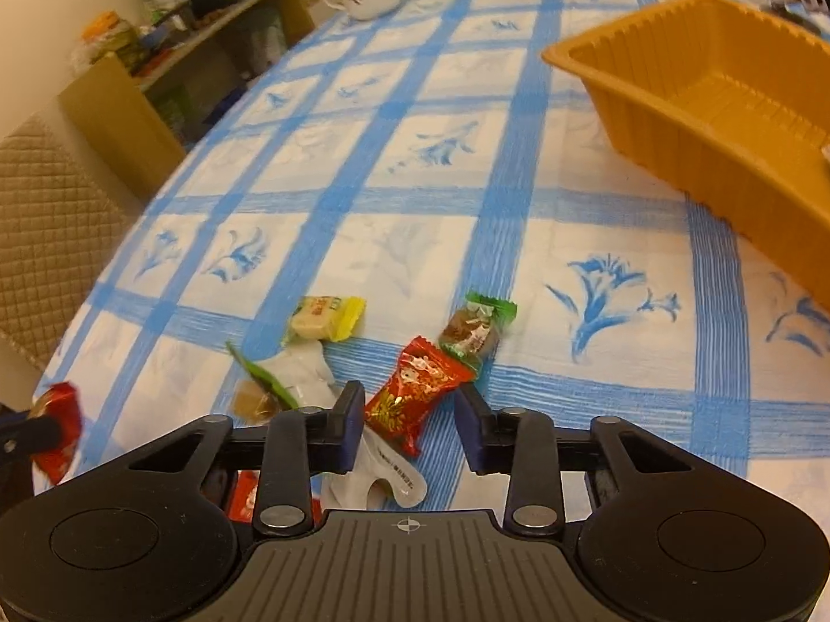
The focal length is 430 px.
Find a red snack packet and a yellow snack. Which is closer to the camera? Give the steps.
Red snack packet: at (415, 398), depth ≈ 17.0 cm
Yellow snack: at (326, 320), depth ≈ 21.6 cm
Compare the depths: 17.0 < 21.6
Answer: red snack packet
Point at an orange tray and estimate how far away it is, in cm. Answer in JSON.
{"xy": [669, 115], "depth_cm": 15.2}
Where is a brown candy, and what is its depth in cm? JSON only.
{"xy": [251, 400], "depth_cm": 20.5}
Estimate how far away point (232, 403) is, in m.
0.212
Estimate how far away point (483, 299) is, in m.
0.192
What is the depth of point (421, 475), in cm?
16.3
